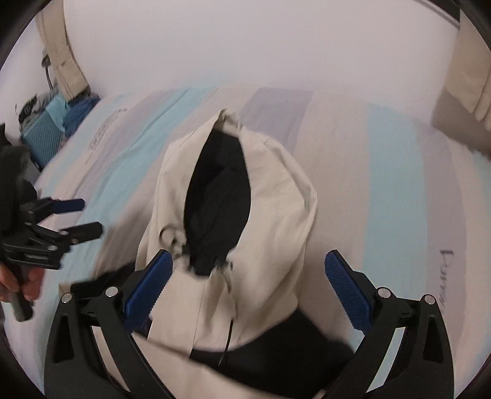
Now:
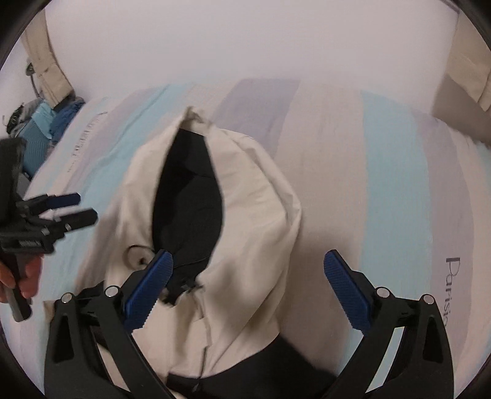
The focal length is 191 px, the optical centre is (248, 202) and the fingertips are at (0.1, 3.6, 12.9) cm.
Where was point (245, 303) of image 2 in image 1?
[267, 280]
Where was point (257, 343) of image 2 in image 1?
[278, 315]
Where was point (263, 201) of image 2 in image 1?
[286, 192]
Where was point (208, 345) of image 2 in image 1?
[234, 318]
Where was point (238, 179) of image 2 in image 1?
[265, 173]
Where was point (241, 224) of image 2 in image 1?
[266, 210]
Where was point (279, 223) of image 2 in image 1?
[298, 210]
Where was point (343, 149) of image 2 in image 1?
[350, 153]
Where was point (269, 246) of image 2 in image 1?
[289, 230]
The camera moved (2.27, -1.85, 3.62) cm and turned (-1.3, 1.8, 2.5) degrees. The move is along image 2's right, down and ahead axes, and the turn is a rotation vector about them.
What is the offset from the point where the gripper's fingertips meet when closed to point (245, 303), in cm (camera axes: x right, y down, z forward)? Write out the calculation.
Match in image 1: (267, 280)
Lens distortion: too large to triangulate
Depth ≈ 15.6 cm
Right of the camera ≈ -0.3 cm
Down from the camera ≈ 9.1 cm
Offset = (right, down, depth) - fingertips = (-0.3, 9.1, 15.6) - (0.1, 3.6, 12.9) = (-0.4, 5.5, 2.7) cm
Would the fingertips close on that exact spot? no
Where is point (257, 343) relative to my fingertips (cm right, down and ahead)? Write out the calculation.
Match in image 1: (278, 315)
Lens distortion: too large to triangulate
Depth ≈ 14.4 cm
Right of the camera ≈ 0.9 cm
Down from the camera ≈ 13.3 cm
Offset = (right, down, depth) - fingertips = (0.9, 13.3, 14.4) - (0.1, 3.6, 12.9) = (0.8, 9.7, 1.5) cm
Would the fingertips close on that exact spot? no
